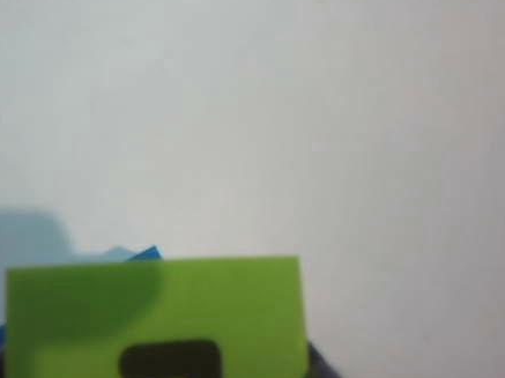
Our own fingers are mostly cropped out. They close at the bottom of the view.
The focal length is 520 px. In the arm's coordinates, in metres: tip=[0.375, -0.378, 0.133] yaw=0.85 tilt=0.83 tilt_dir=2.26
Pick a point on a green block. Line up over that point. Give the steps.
Green block: at (184, 342)
Where the gripper would land: (159, 362)
Gap right in the picture ≈ 0.002 m
Gap up in the picture ≈ 0.003 m
Picture right, in the arm's axes = (cos(yaw), sin(yaw)) = (cos(0.85), sin(0.85)) = (0.660, 0.751)
Picture up, in the arm's axes = (-sin(yaw), cos(yaw)) = (-0.751, 0.660)
Move = gap right · picture right + gap up · picture up = 0.002 · (0.660, 0.751) + 0.003 · (-0.751, 0.660) = (-0.001, 0.003) m
New position = tip + move = (0.375, -0.378) + (-0.001, 0.003) = (0.374, -0.375) m
Length of the move = √((-0.001)² + 0.003²) = 0.003 m
Lined up before moving (within 0.02 m)? 0.003 < 0.02, so yes
